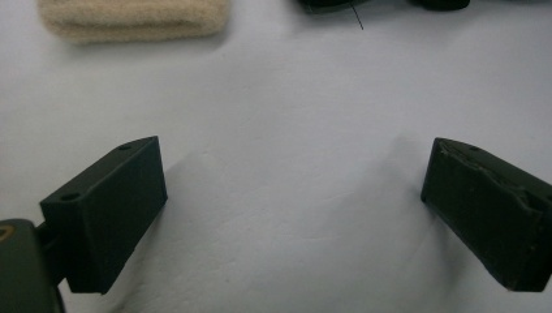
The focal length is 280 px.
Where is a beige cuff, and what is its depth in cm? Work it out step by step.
Location: (132, 20)
Opposite edges: (42, 22), (227, 22)
Size in the image = 227 − 42 = 185 px
True size ≈ 7.1 cm
Depth = focal length × true size ÷ size in the image = 280 × 7.1 ÷ 185 = 10.7 cm
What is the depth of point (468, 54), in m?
0.129
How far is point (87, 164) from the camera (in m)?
0.100
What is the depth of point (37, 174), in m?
0.099
